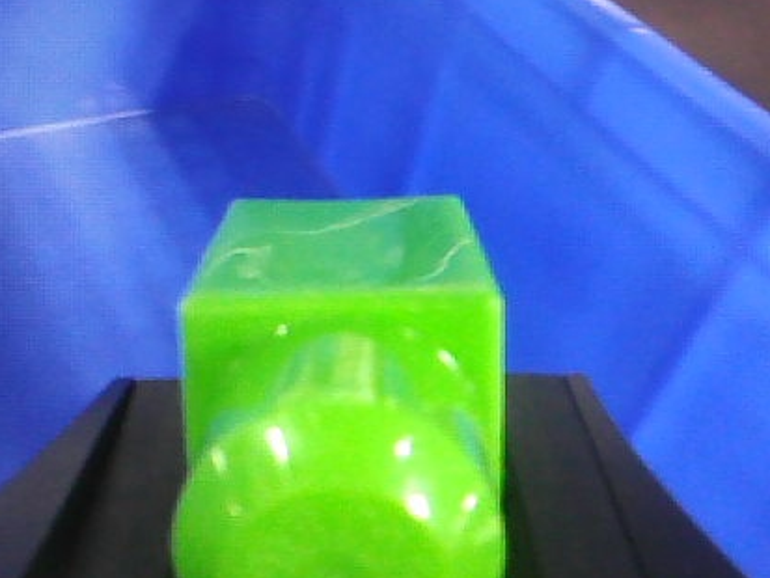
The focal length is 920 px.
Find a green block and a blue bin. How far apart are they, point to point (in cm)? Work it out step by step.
Green block: pixel (340, 532), depth ≈ 7.2 cm
Blue bin: pixel (69, 15), depth ≈ 41.7 cm
Gap across the image ≈ 15.5 cm
Depth gap = 41.7 - 7.2 = 34.5 cm
Distance = sqrt(gap across the image^2 + depth gap^2) = sqrt(15.5^2 + 34.5^2) = 37.8 cm
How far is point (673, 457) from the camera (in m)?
0.288
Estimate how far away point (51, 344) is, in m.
0.342
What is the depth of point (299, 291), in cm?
8.8
